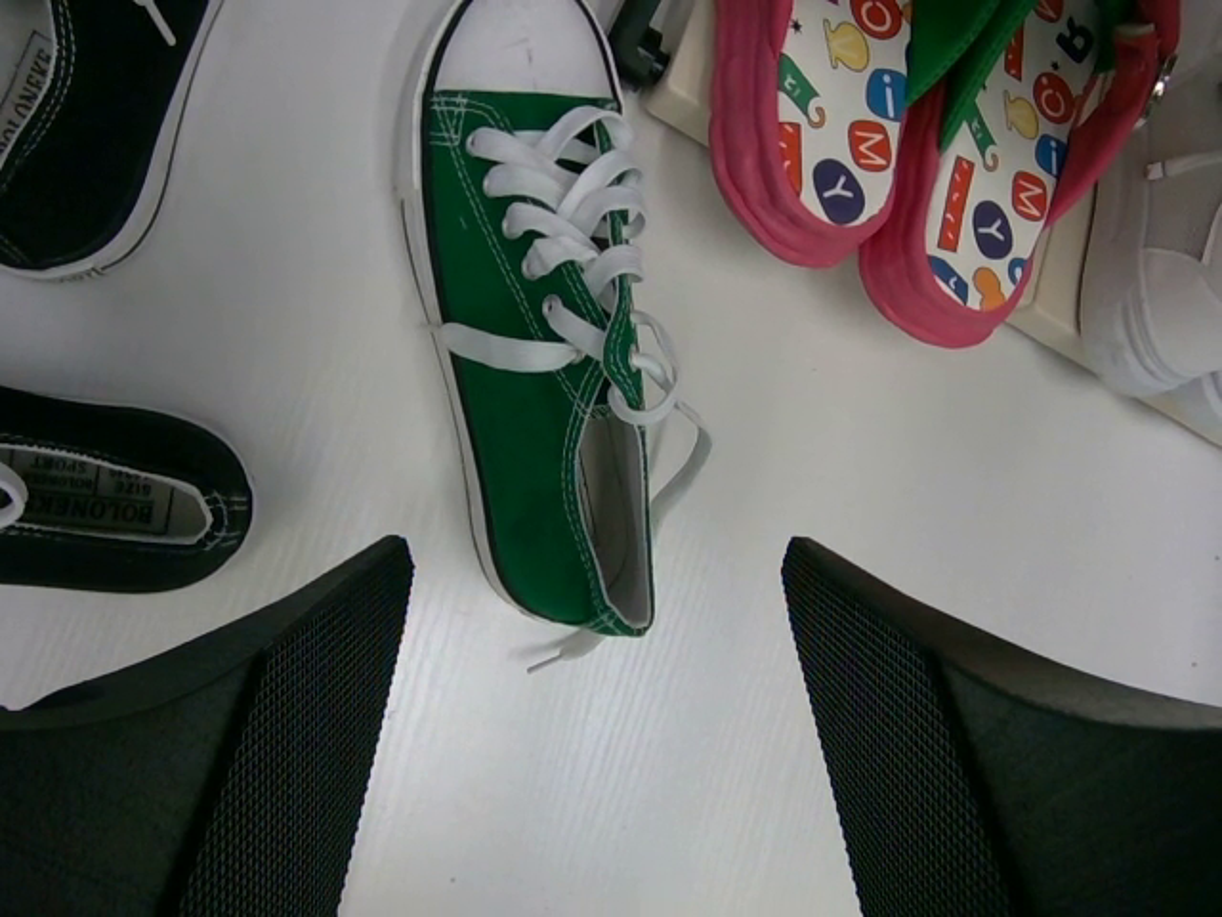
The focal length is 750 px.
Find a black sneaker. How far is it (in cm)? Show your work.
Position in the image: (121, 497)
Opposite edges: (115, 592), (129, 409)
Apparent span = sqrt((129 - 115)**2 + (592 - 409)**2) = 184 px
Real span ~ 5.9 cm
Distance from the camera = focal length * real span / apparent span = 750 * 5.9 / 184 = 24.0 cm
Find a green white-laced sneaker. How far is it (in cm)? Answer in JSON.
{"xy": [524, 209], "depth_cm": 26.1}
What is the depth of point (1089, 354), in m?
0.400
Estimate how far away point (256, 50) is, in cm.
28.6
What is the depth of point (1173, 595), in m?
0.472
